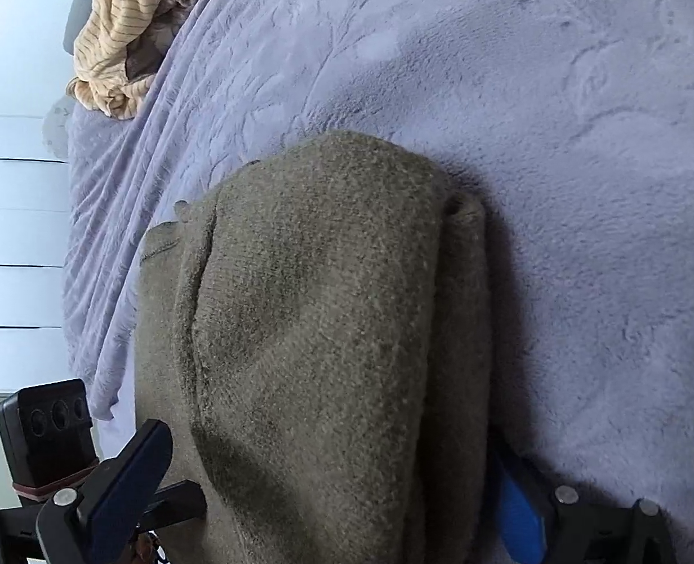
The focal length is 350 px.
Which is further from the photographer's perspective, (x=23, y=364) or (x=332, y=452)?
(x=23, y=364)

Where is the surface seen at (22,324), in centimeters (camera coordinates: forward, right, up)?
(130.3, -181.3, -17.1)

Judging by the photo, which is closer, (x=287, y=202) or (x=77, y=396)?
(x=287, y=202)

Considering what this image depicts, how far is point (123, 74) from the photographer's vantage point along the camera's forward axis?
534mm

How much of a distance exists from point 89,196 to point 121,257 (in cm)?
40.5

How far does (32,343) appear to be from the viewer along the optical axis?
1.329 meters

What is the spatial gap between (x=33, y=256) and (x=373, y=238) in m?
2.260

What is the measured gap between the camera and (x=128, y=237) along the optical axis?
15.59 inches

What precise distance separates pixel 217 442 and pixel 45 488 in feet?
0.533

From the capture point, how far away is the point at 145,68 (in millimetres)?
549

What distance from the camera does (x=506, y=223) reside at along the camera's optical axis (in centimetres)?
7.2

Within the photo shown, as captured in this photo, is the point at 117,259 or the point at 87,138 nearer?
the point at 117,259

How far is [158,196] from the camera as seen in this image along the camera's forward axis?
338 millimetres

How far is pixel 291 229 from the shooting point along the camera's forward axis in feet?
0.248

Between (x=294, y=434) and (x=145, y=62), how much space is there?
31.80 inches

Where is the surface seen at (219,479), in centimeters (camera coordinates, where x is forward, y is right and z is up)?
(8.2, -3.5, -5.5)

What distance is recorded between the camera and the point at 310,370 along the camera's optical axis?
0.067 metres

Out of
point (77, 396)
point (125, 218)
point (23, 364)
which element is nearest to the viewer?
point (77, 396)

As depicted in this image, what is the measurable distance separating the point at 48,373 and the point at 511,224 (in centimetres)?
220.5

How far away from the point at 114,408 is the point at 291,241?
2.392 ft

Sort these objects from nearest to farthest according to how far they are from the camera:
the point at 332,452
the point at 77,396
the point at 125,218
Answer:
the point at 332,452 < the point at 77,396 < the point at 125,218

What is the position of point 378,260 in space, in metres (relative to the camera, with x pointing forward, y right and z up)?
(0.064, 0.006, 0.004)

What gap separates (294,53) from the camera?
150mm
